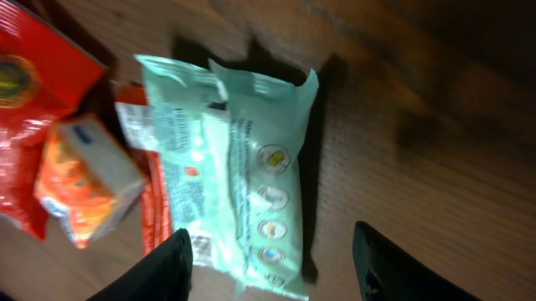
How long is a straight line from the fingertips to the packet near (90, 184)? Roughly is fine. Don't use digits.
ten centimetres
